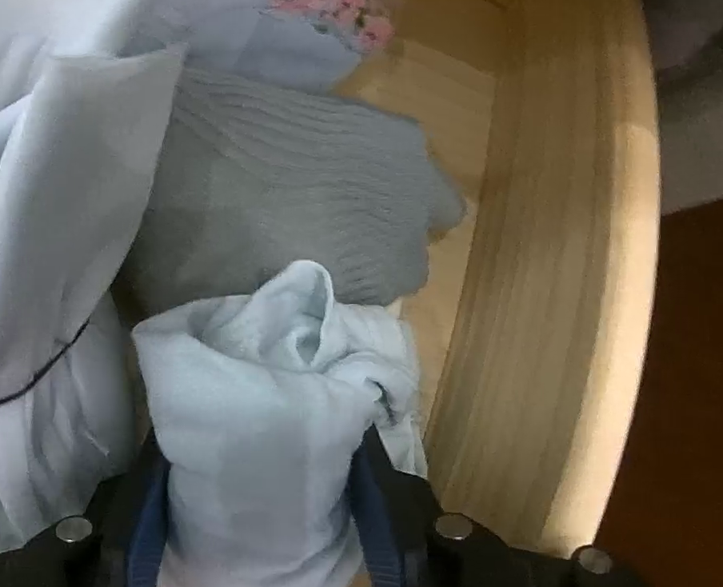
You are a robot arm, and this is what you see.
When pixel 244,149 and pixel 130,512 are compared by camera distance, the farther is pixel 244,149.
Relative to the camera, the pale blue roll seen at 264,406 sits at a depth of 0.092 m.
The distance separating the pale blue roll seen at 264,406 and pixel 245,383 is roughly 0.006 m.
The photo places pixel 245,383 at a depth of 0.093 m.
